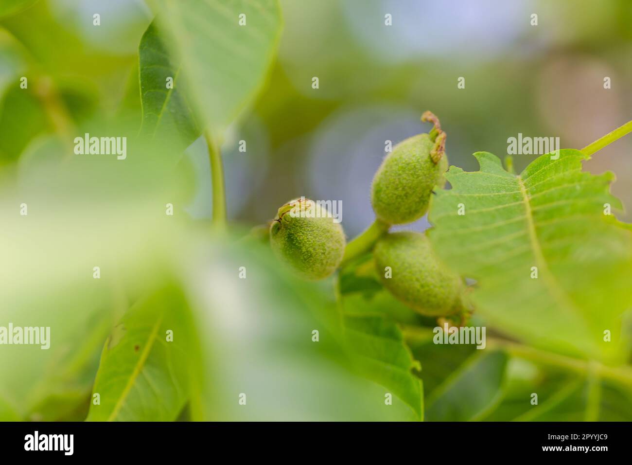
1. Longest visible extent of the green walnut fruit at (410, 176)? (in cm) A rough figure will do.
Around 3 cm
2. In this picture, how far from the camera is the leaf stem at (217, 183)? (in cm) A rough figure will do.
Around 22 cm
